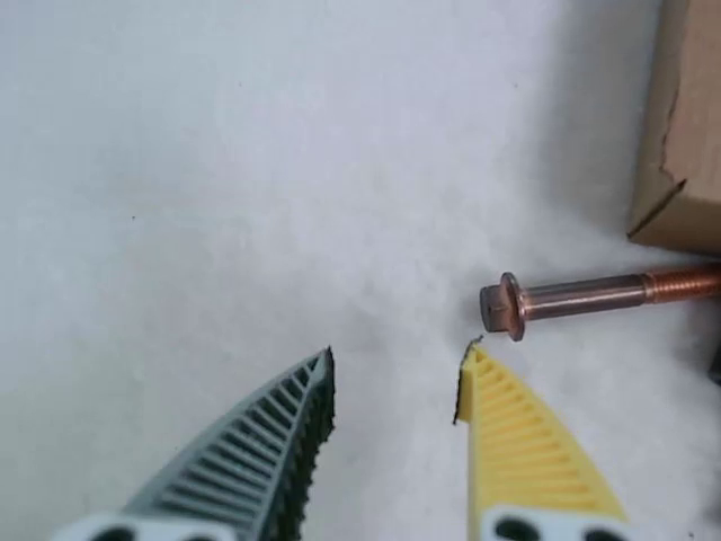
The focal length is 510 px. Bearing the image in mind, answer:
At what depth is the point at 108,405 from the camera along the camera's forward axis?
185mm

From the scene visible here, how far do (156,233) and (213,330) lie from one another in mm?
47

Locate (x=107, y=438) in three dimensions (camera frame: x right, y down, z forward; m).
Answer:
(-0.090, 0.060, 0.181)

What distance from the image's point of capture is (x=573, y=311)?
0.166m

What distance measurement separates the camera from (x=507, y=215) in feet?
0.634

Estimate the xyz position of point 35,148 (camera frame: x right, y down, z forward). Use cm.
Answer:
(-13.7, -5.1, 21.5)

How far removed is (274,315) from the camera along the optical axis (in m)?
0.189

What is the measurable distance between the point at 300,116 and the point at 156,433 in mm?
133

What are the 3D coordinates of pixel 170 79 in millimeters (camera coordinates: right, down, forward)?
(-81, -82, 219)

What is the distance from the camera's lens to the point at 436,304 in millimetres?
186

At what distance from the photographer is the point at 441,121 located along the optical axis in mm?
205

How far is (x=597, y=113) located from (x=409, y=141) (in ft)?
0.244

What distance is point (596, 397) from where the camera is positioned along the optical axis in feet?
0.572

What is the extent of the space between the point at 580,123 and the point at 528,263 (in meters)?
0.062

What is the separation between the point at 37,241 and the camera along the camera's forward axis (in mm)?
204

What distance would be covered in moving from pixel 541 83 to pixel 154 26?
16.9cm

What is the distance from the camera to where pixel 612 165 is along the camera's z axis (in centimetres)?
19.5

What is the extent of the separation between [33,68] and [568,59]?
231 millimetres
